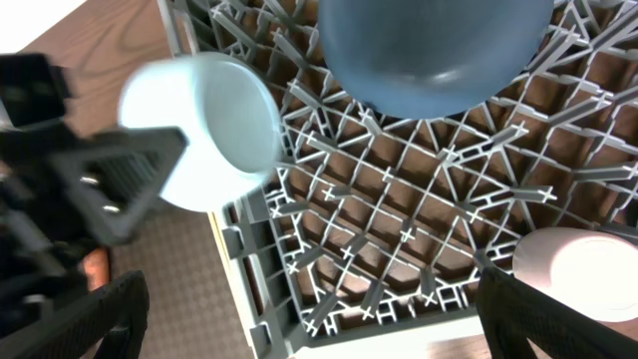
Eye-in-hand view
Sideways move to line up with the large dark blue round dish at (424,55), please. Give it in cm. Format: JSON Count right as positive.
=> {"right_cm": 8.4}
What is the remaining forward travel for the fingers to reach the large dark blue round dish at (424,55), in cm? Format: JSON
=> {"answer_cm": 19.9}
